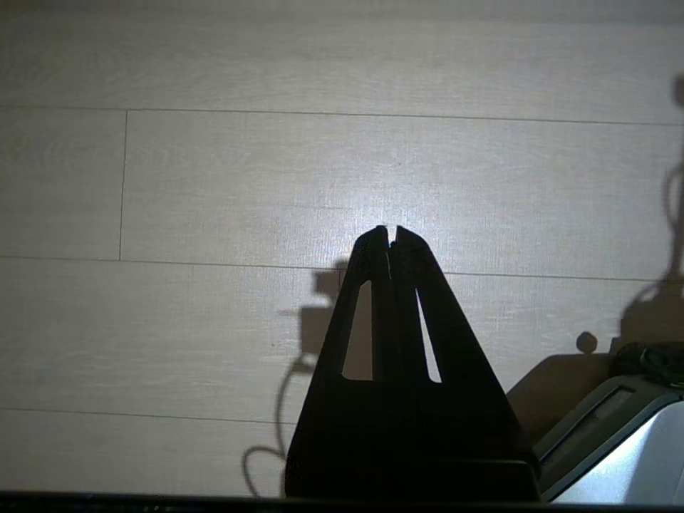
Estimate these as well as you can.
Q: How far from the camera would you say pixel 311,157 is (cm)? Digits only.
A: 59.8
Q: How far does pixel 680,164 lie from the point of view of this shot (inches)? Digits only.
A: 22.6
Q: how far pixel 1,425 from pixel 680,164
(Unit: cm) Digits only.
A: 95.1
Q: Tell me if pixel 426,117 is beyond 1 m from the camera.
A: No
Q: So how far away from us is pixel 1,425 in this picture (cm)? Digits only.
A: 61.6
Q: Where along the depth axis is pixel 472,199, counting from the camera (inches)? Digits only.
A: 23.1
